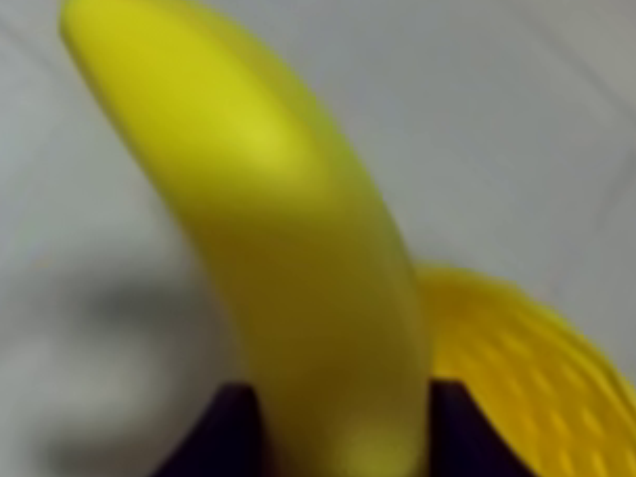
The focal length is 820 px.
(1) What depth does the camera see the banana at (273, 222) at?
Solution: About 11.8 cm.
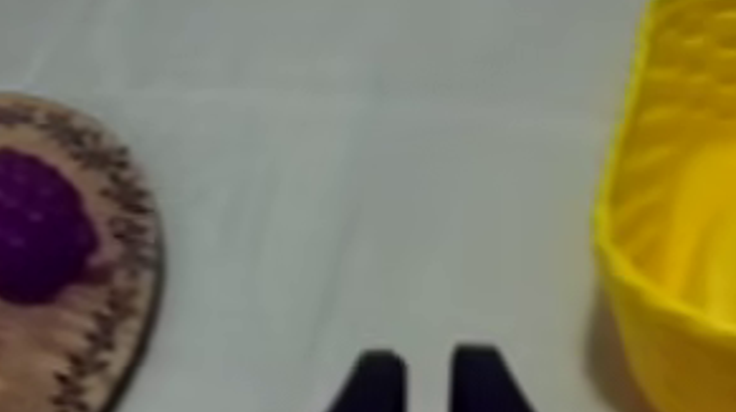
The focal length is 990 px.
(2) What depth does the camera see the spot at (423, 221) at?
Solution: About 46.5 cm.
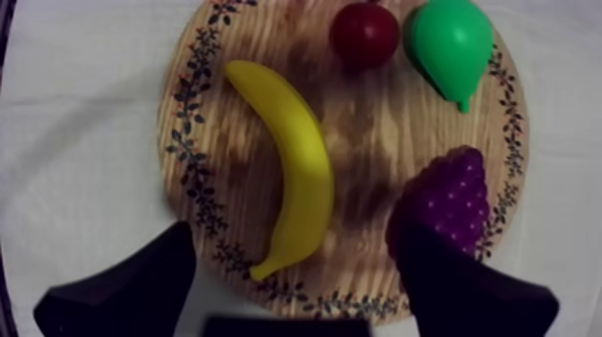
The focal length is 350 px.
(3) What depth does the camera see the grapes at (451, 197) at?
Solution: About 21.9 cm.
